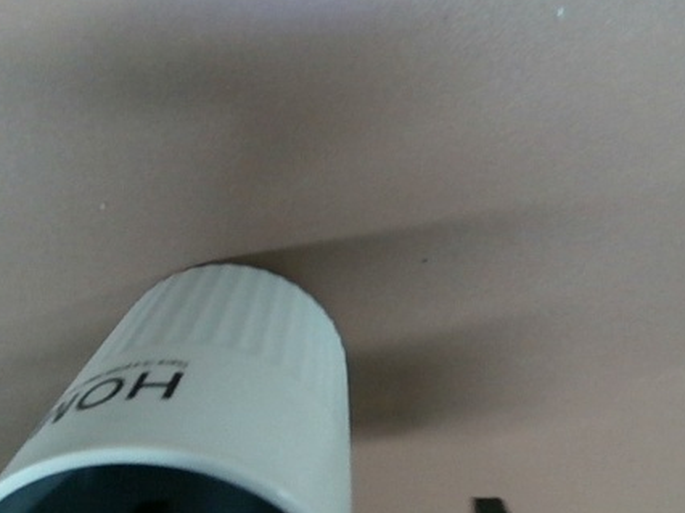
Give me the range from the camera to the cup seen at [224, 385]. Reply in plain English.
The depth at the cup seen at [224, 385] is 0.137 meters.
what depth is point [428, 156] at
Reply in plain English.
Seen from the camera, point [428, 156] lies at a depth of 0.186 meters.
